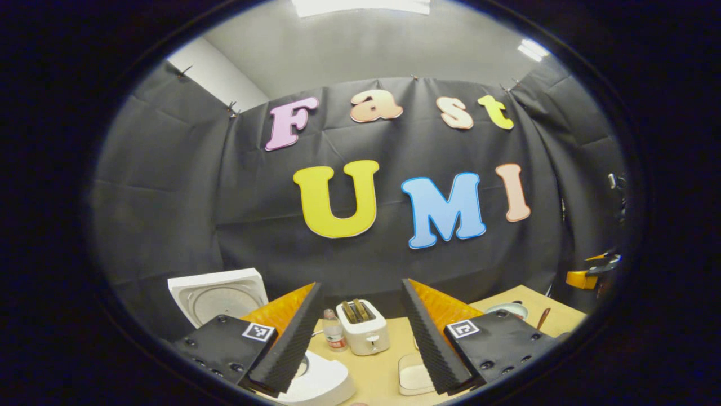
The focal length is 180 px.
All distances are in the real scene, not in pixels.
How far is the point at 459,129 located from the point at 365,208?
2.073 ft

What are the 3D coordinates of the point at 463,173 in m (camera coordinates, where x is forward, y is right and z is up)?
(0.690, 0.457, 0.162)

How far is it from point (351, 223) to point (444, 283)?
51.2 cm

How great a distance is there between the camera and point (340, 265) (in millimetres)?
708

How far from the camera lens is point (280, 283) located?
718mm

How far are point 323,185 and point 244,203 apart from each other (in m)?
0.431

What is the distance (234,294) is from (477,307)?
96.9cm

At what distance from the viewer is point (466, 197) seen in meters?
0.682

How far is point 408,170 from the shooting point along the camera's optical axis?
717 millimetres

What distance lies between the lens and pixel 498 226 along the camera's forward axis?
656 mm

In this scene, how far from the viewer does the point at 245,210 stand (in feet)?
2.485

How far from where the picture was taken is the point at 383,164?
2.386 ft

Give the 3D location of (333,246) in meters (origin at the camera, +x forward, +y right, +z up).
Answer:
(0.716, -0.112, -0.186)

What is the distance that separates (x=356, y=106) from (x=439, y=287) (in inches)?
40.98

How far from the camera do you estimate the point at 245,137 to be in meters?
0.810

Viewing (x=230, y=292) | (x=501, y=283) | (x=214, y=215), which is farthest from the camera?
(x=214, y=215)

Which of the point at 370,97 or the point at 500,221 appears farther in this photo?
the point at 370,97

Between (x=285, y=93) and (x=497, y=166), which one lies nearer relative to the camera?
(x=497, y=166)

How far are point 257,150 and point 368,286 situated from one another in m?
0.926

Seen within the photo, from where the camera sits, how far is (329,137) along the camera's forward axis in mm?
759

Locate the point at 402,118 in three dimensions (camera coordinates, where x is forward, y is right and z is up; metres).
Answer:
(0.735, 0.197, 0.469)

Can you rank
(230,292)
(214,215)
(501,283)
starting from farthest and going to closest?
(214,215) → (501,283) → (230,292)

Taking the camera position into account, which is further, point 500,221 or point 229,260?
point 229,260
